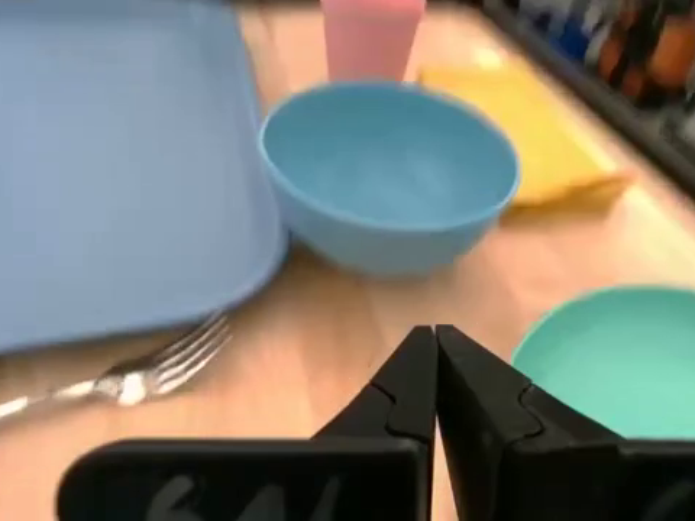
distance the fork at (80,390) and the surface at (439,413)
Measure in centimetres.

20.0 centimetres

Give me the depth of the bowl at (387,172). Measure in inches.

12.8 inches

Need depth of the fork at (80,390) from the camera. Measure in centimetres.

22.7 centimetres

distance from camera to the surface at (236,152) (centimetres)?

37.2 centimetres

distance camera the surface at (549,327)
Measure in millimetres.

252 millimetres

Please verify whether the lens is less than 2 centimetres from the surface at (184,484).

no

